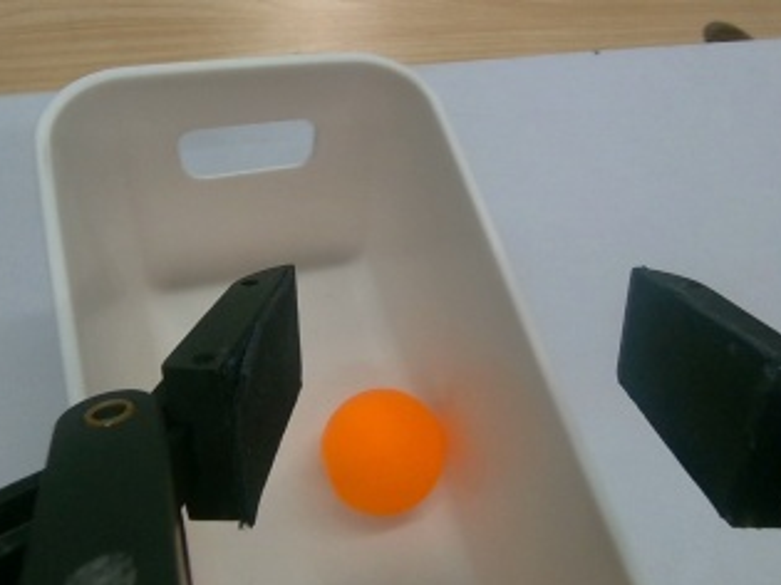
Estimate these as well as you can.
| the orange ball - width | 0.04 meters |
